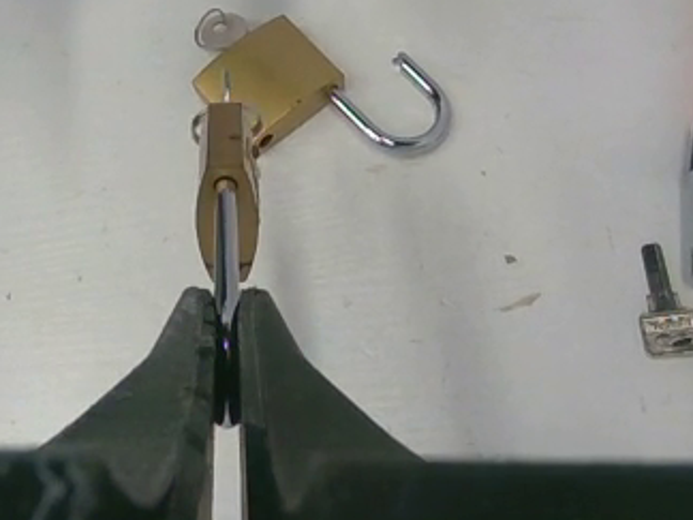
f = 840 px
Estimate depth: point (572, 123). Round it. Use a full sentence.
Answer: Point (572, 123) sits 13 inches from the camera.
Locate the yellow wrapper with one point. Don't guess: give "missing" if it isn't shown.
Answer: missing
Is there a loose key in this image?
Answer: yes
I'd like the distance from the camera to point (364, 379). Round it. Use a full sentence.
Answer: The distance between the lens and point (364, 379) is 12 inches.
At which pixel can you see a small padlock, and how far away, in inches? Don't guess: give "missing" if it isn't shown.
Answer: (229, 165), 6 inches
